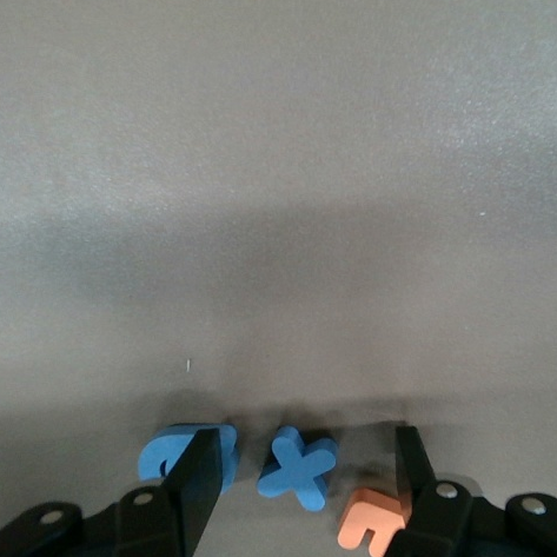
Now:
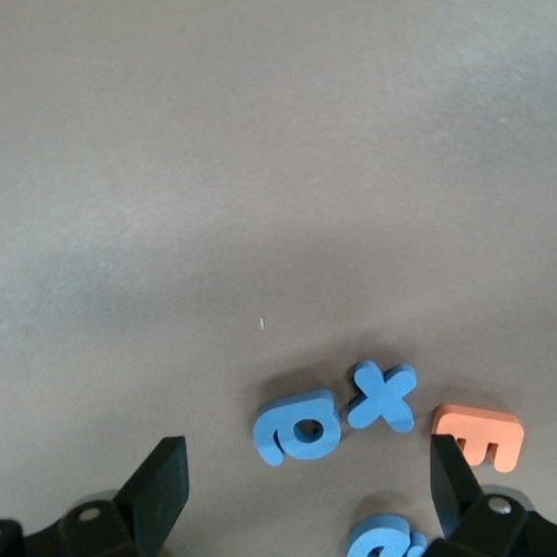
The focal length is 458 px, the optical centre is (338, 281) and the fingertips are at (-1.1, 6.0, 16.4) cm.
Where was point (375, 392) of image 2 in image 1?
[290, 464]
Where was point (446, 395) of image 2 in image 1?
[365, 480]
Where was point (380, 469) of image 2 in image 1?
[285, 542]
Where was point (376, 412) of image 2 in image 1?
[287, 485]
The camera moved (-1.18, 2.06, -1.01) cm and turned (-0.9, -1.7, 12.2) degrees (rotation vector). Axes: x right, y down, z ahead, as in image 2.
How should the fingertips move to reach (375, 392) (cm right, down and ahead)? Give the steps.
Match in image 1: (290, 464)
Lens distortion: small
Corrected for the turn = (290, 464) rotated by (0.9, 1.7, -12.2) degrees = (342, 460)
Disparity in y = 460 - 392 = 68 px
Pixels from centre = 460 - 281 = 179 px
Depth = (focal length * move down - pixels from centre * move ahead) / disparity = (458 * 2.06 - 179 * (-1.01)) / 68 = (943.48 - (-180.79)) / 68 = 1124.27 / 68 = 16.5 cm
Right of the camera = (x - centre x) * depth / focal length = (375 - 338) * 16.5 / 458 = 1.3 cm
Down from the camera = (y - centre y) * depth / focal length = (392 - 281) * 16.5 / 458 = 4.0 cm
From the fingertips = (right, down, depth) - fingertips = (1.3, 4.0, 16.5) - (-1.1, 6.0, 16.4) = (2.4, -2.0, 0.1) cm
Between the fingers? no
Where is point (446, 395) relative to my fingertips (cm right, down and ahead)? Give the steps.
Match in image 1: (365, 480)
Lens distortion: small
Corrected for the turn = (365, 480) rotated by (0.9, 1.7, -12.2) degrees = (419, 461)
Disparity in y = 461 - 395 = 66 px
Pixels from centre = 461 - 281 = 180 px
Depth = (focal length * move down - pixels from centre * move ahead) / disparity = (458 * 2.06 - 180 * (-1.01)) / 66 = (943.48 - (-181.8)) / 66 = 1125.28 / 66 = 17.0 cm
Right of the camera = (x - centre x) * depth / focal length = (446 - 338) * 17.0 / 458 = 4.0 cm
Down from the camera = (y - centre y) * depth / focal length = (395 - 281) * 17.0 / 458 = 4.2 cm
From the fingertips = (right, down, depth) - fingertips = (4.0, 4.2, 17.0) - (-1.1, 6.0, 16.4) = (5.1, -1.8, 0.6) cm
Between the fingers? no
